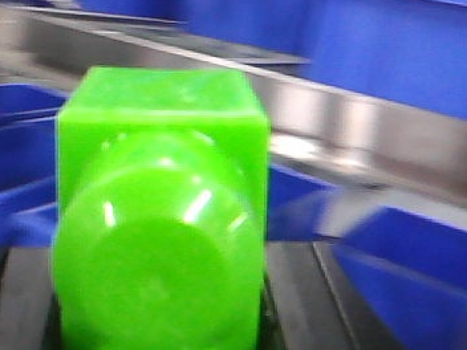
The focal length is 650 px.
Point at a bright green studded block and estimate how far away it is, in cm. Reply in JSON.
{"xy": [161, 198], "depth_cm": 8.9}
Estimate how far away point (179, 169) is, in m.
0.092
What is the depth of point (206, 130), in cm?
10.1
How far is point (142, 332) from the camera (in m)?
0.094
